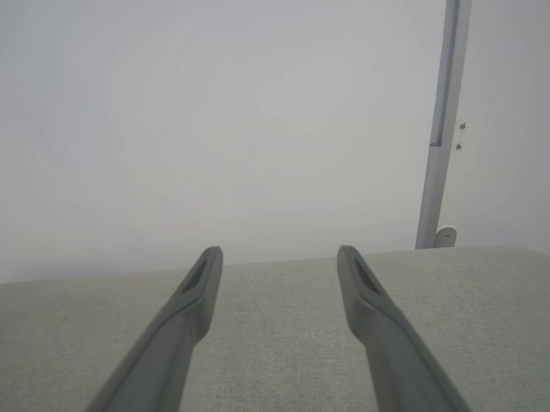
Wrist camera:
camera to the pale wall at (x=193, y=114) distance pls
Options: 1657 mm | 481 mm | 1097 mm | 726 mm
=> 481 mm
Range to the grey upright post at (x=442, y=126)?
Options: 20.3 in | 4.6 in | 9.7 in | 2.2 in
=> 20.3 in
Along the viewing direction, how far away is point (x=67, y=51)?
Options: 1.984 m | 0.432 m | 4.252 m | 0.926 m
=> 0.432 m
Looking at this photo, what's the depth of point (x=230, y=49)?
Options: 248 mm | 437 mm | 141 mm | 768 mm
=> 437 mm
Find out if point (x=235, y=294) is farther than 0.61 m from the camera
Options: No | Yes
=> No
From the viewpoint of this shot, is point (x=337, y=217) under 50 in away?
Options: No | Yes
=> Yes
